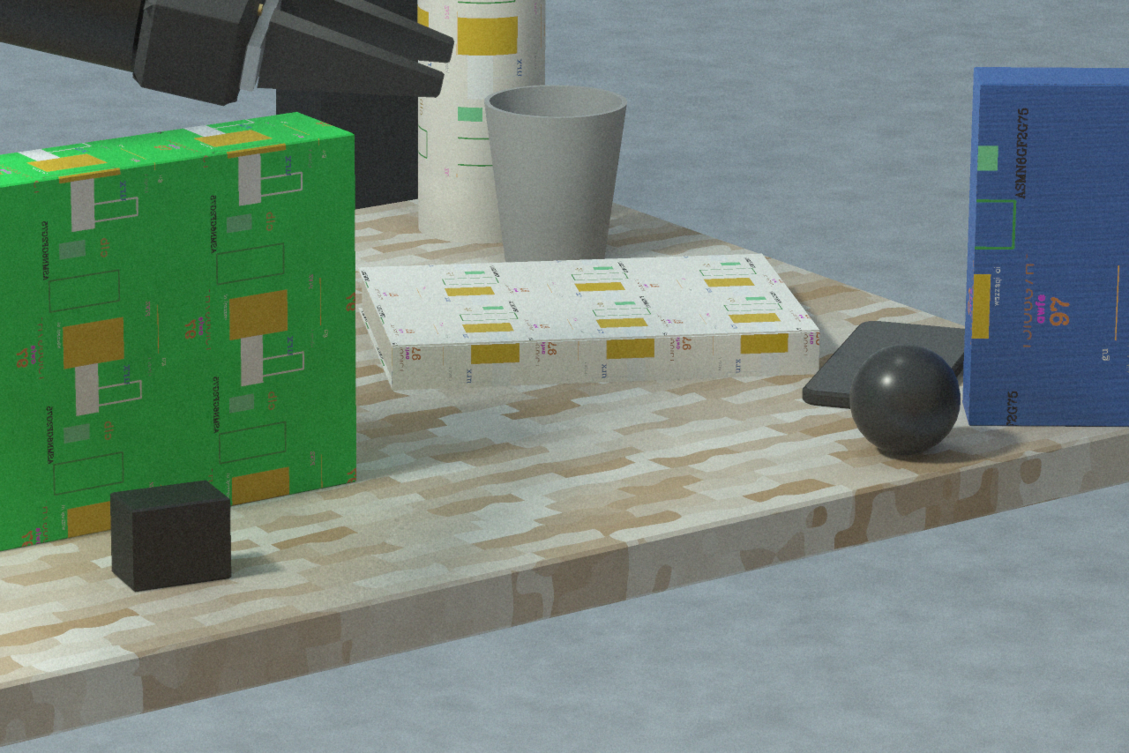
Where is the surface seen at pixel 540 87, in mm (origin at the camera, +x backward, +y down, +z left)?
(-2740, -171, 14)

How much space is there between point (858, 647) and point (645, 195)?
167.4cm

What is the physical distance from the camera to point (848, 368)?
2.493 m

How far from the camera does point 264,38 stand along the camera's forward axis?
188.2 centimetres

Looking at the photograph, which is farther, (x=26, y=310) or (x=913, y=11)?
(x=913, y=11)

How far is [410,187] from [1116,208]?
2439mm

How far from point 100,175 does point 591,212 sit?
0.552 m

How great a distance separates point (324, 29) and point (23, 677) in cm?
34.7

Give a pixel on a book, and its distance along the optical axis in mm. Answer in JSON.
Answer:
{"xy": [585, 322], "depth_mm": 2515}

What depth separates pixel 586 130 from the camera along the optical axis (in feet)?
8.767

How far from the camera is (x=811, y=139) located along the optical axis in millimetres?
6163

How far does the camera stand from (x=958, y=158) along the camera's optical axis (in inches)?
239.02

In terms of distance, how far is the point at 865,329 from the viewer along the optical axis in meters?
2.566

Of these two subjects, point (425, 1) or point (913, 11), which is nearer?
point (425, 1)

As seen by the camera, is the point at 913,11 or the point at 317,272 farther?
the point at 913,11

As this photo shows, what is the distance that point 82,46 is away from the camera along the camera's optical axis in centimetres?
189.8

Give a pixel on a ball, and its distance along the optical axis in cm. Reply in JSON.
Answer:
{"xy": [905, 398], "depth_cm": 234.1}

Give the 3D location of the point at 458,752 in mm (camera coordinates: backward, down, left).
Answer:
(-4016, 326, 92)

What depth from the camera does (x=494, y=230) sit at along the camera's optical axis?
108.84 inches
